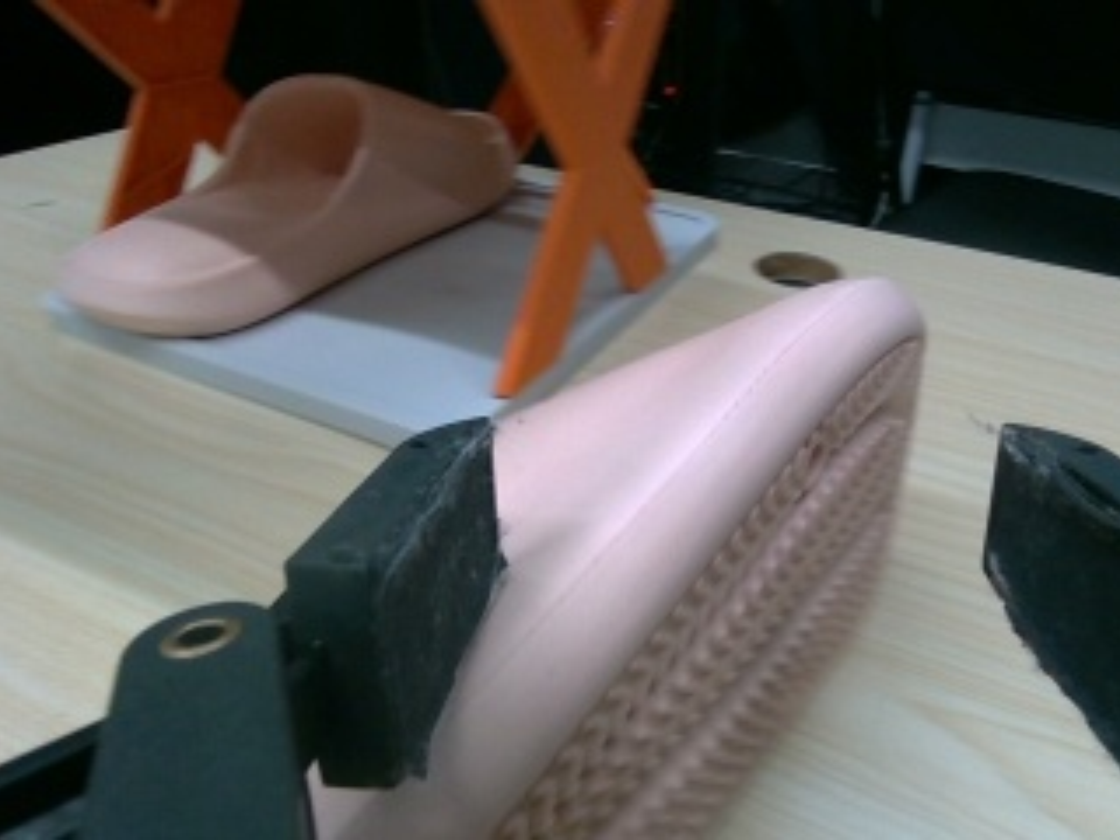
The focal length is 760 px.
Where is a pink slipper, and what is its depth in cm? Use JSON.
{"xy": [355, 169], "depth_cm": 35.9}
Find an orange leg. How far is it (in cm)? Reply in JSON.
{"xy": [162, 43], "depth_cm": 35.3}
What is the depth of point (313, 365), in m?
0.303
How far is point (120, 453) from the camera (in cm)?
27.0
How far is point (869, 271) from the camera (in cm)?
43.0
